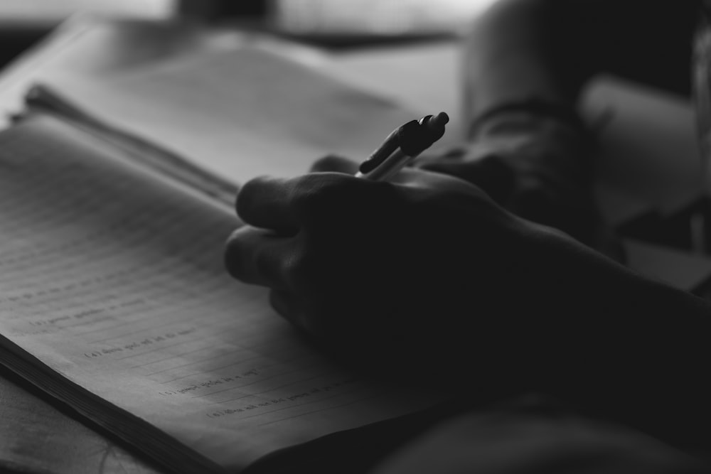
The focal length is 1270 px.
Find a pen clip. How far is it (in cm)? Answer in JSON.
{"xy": [385, 149], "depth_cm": 46.2}
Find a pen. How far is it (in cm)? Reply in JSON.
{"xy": [402, 147], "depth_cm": 45.3}
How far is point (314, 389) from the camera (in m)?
0.442
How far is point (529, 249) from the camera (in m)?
0.458
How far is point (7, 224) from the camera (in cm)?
54.0
